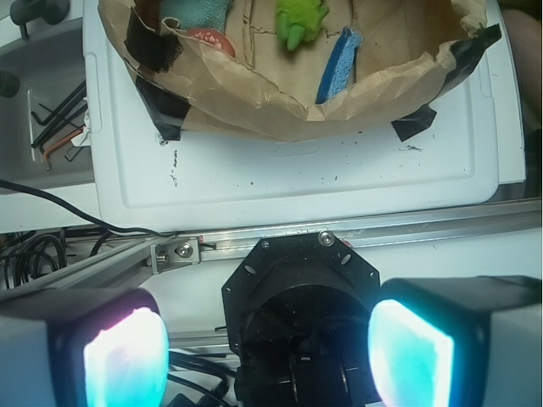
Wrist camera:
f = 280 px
Camera distance of the surface at (299, 149) (millimetres)?

276 millimetres

What's the length of the vector from the surface at (404, 264) to the surface at (378, 259) (millimetres)?

26 millimetres

What's the spatial distance between the surface at (299, 149) and the surface at (228, 146) (millimetres)?

70 millimetres

Does the surface at (378, 259) sit beyond the 190 millimetres mark from the camera? Answer yes or no.

yes

